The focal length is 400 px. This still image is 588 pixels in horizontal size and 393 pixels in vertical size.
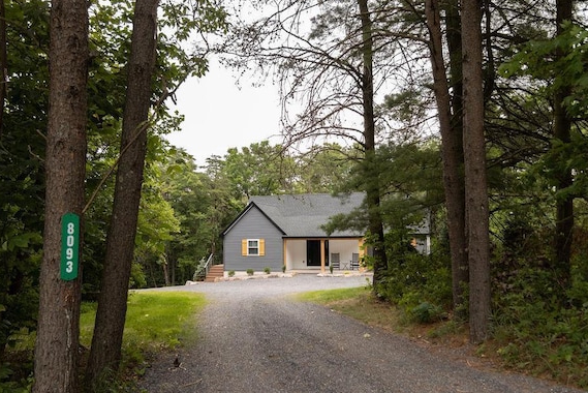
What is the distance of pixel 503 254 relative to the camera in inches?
295

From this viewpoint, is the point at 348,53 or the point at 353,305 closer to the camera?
the point at 348,53

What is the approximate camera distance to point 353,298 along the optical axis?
34.5 ft

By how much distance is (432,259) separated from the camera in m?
8.96

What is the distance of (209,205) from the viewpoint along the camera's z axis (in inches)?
1262

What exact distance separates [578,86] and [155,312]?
8562 mm

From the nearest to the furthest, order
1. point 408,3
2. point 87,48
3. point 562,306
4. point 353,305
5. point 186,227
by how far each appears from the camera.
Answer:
point 87,48 < point 562,306 < point 408,3 < point 353,305 < point 186,227

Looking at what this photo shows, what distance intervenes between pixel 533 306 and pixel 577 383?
1532mm

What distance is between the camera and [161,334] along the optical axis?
6.51m

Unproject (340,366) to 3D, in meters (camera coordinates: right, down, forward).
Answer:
(0.55, 2.04, 4.78)

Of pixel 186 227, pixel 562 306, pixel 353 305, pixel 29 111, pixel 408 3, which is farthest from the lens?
pixel 186 227

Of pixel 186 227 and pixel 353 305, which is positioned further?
pixel 186 227

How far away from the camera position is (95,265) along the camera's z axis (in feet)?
16.2

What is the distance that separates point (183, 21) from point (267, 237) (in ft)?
66.2

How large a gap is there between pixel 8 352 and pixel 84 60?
4237mm

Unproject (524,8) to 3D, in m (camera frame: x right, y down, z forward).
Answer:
(3.86, -3.15, 6.83)

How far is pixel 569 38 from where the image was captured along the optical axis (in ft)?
13.9

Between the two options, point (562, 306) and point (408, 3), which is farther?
point (408, 3)

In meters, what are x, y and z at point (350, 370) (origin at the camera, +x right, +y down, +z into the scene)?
(0.65, 2.01, 4.61)

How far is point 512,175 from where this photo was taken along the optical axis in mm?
7368

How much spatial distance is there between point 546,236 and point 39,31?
8.08 m

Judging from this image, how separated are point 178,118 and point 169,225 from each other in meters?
1.89

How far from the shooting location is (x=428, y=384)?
417 centimetres
